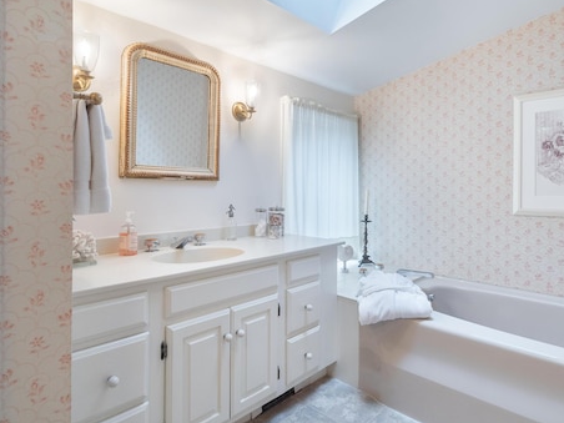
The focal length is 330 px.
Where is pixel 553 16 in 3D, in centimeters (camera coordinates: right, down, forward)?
(173, -124, 194)

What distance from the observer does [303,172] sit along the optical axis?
8.31ft

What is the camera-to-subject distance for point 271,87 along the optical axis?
238cm

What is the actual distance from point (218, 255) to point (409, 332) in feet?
3.69

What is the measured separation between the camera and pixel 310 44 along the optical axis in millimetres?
2148

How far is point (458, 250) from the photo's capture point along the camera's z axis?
2.40m

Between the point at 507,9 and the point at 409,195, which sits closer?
the point at 507,9

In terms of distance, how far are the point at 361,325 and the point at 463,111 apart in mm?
1715

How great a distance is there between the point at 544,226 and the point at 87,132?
2.55 metres

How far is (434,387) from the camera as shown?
1611mm

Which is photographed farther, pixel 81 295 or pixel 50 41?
pixel 81 295

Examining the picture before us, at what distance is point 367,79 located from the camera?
2.71 meters

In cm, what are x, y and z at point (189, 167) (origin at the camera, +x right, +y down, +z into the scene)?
(-52, -25, 199)

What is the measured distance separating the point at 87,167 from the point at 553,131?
2.55 m

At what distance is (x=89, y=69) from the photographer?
1.54 meters

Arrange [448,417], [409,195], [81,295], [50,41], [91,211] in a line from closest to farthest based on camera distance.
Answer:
[50,41] < [81,295] < [91,211] < [448,417] < [409,195]

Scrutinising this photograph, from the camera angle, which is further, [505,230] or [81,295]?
[505,230]

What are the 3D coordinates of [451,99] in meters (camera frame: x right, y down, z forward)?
(1.29, -0.85, 2.40)

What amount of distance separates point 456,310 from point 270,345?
4.74 ft

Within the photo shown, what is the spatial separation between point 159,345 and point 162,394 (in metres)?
0.20

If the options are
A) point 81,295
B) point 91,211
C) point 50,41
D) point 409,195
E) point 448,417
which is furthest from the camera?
point 409,195

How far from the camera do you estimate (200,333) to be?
4.71ft

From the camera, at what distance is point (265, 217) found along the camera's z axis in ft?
7.70
